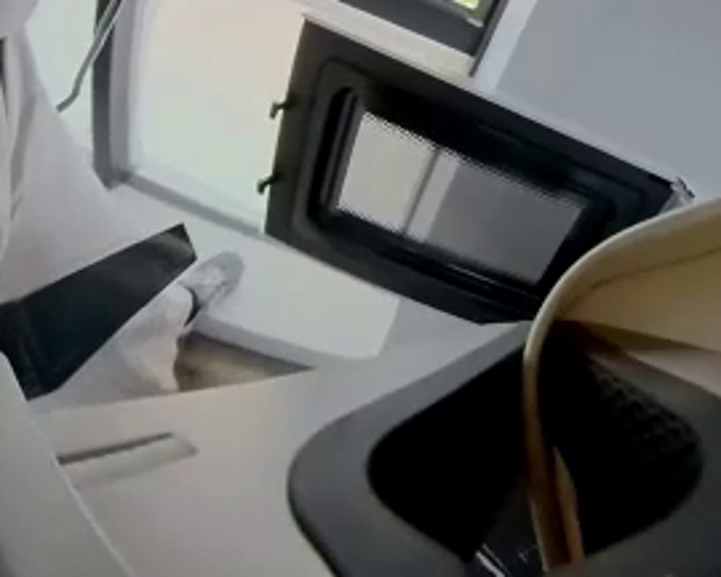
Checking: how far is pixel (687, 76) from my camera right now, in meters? 0.436 meters
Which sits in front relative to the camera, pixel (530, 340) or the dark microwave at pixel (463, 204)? pixel (530, 340)
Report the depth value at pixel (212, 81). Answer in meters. 1.030 meters
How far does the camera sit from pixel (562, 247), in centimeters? 34.4 centimeters
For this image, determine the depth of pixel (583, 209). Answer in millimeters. 307 millimeters
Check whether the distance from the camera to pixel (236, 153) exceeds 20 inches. yes
